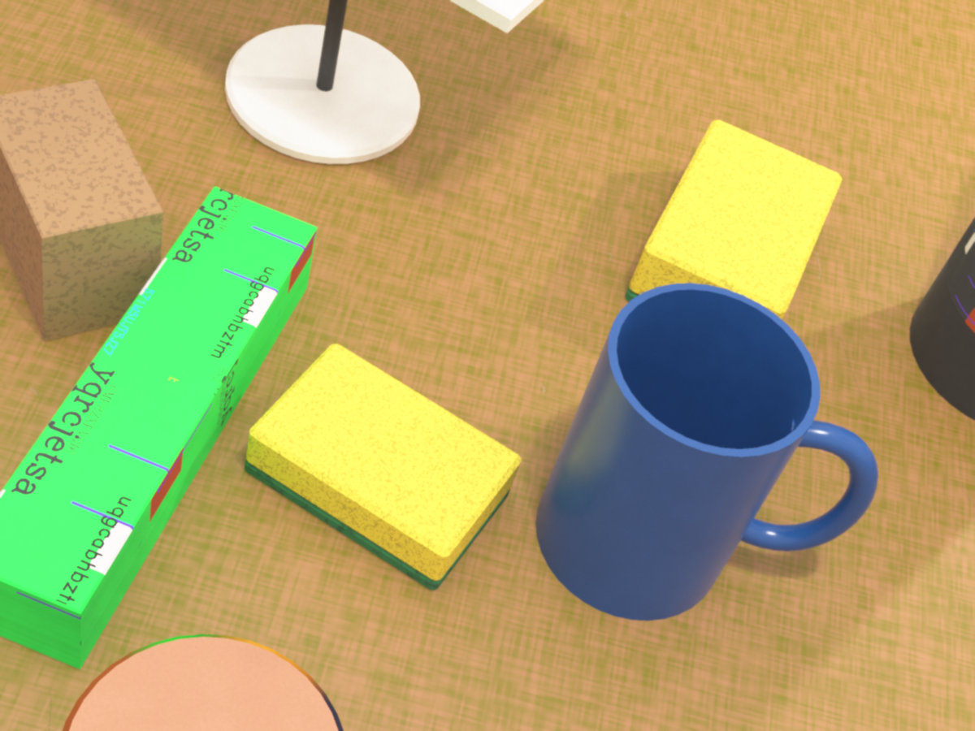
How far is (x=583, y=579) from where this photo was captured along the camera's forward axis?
0.57m

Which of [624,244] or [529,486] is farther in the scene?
[624,244]

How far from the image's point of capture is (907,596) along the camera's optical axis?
2.018 feet

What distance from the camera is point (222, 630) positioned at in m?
0.55

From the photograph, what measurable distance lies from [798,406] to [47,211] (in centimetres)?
27.9

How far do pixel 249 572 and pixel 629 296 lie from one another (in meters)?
0.22

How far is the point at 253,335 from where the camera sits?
22.99 inches

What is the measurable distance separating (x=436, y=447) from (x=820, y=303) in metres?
0.22

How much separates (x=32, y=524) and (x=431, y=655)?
146 mm

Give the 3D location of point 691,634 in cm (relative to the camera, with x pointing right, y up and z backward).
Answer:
(7.7, -10.1, -58.3)

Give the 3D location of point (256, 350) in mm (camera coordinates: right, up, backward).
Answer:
(-89, 6, -600)

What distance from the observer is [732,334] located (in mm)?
559

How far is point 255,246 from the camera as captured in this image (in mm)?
608

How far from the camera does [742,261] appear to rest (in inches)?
26.18

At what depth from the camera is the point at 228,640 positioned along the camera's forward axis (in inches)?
17.02

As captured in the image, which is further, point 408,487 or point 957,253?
point 957,253

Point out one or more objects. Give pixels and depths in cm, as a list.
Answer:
- mug (670, 492): 52.0 cm
- sponge (739, 220): 68.1 cm

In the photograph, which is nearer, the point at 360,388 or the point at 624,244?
the point at 360,388
